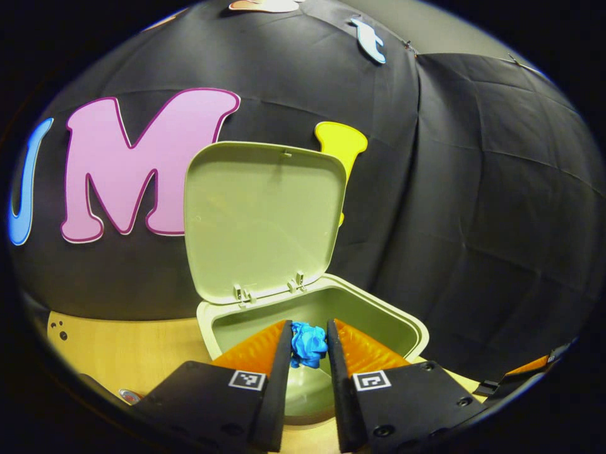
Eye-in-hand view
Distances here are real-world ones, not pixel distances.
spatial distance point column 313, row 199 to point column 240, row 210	9.3 cm
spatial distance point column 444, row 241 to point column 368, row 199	28.7 cm
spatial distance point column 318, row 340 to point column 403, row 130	64.5 cm
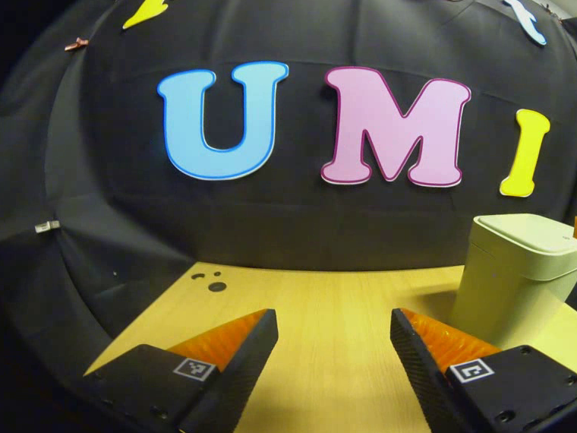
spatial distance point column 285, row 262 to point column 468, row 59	82.2 cm
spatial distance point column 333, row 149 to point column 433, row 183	26.2 cm
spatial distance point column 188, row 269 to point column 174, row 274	5.8 cm
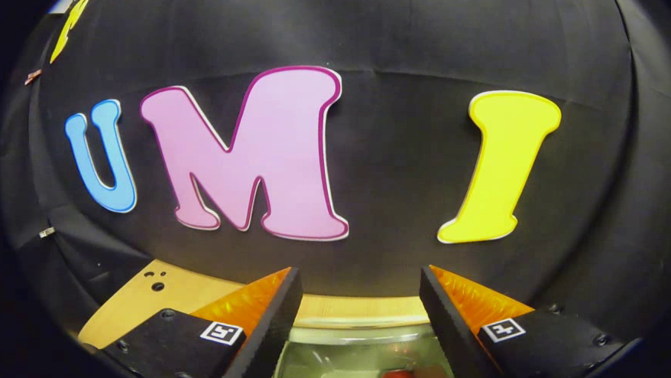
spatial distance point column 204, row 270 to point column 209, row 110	56.6 cm
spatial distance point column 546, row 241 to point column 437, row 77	48.1 cm
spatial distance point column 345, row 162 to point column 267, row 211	16.8 cm
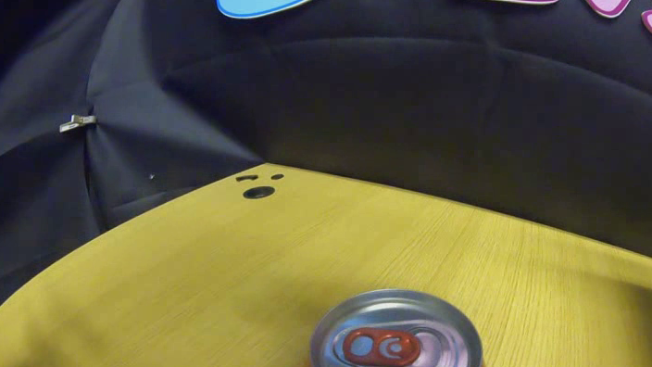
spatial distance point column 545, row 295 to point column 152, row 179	86.1 cm
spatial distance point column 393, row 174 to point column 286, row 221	19.9 cm
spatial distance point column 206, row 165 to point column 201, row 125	11.3 cm
